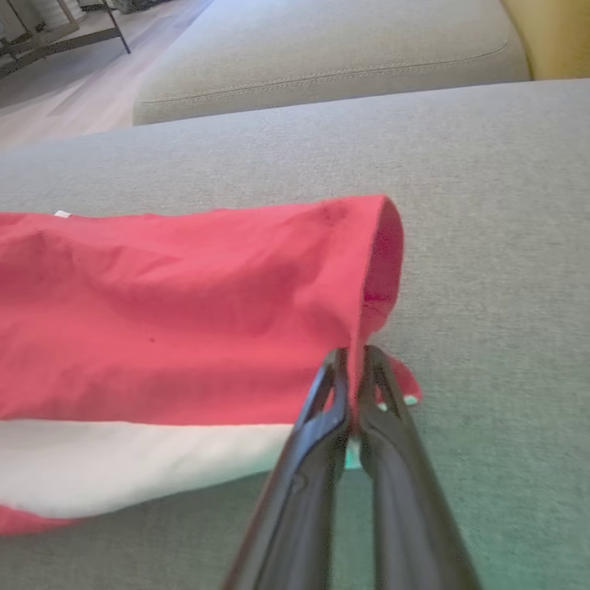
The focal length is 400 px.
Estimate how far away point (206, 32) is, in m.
0.616
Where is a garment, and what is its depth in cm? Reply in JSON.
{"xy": [74, 357], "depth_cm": 15.6}
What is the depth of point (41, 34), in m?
2.378
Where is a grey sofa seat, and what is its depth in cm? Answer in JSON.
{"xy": [322, 50], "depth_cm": 51.7}
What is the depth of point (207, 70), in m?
0.544
